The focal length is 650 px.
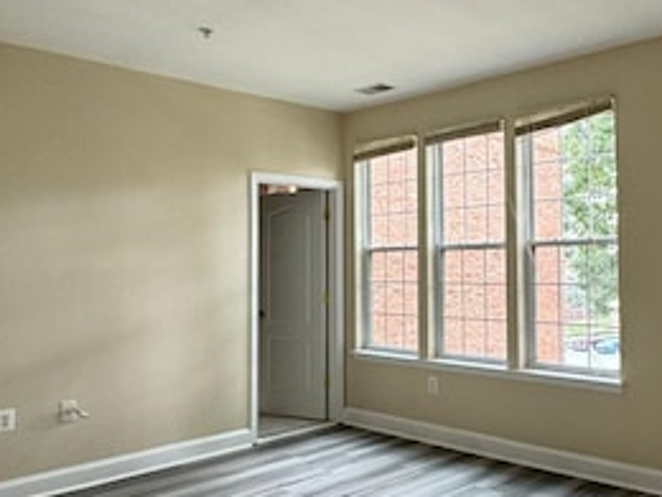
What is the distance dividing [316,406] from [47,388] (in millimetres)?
2155

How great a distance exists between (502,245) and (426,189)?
2.72 ft

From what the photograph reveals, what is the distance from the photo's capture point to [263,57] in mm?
4396

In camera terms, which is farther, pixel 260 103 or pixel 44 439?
pixel 260 103

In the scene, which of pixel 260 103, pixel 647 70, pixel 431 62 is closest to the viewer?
pixel 647 70

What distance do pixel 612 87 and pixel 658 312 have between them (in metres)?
1.42

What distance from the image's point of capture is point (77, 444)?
461 cm

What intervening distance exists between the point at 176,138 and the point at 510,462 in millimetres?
3255

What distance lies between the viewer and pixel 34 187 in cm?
452

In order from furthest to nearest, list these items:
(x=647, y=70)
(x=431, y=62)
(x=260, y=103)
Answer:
(x=260, y=103) → (x=431, y=62) → (x=647, y=70)

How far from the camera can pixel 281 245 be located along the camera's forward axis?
631cm

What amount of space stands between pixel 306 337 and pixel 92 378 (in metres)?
1.85

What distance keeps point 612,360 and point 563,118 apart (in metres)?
1.60

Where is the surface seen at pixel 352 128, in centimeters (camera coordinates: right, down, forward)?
(27, -104, 574)

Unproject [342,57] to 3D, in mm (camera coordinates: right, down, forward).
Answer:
(135, -1227, 4264)

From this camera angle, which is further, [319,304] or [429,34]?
[319,304]

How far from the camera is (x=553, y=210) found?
164 inches

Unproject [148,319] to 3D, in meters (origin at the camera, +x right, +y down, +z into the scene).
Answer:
(-1.13, 0.48, 4.92)

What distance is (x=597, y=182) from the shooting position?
12.7ft

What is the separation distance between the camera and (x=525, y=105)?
4.28 meters

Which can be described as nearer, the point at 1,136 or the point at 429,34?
the point at 429,34

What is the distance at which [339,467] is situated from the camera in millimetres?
4521

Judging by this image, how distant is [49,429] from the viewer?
4.54m
